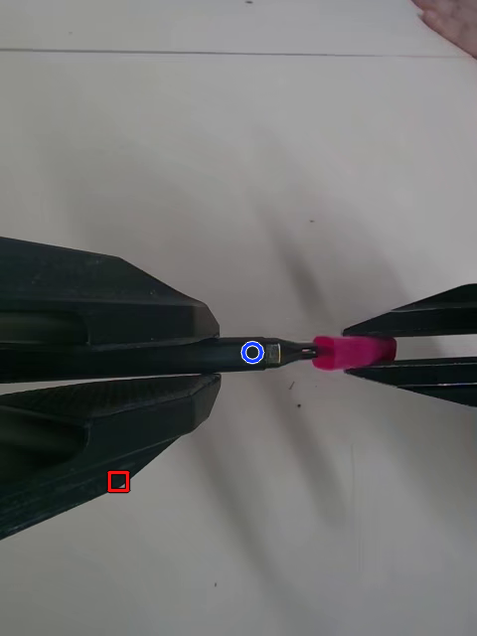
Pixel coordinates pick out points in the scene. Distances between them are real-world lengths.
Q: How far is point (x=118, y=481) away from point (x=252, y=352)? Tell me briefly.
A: About 1.8 inches, straight-line.
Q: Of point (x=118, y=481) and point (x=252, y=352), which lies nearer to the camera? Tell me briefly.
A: That's point (x=118, y=481).
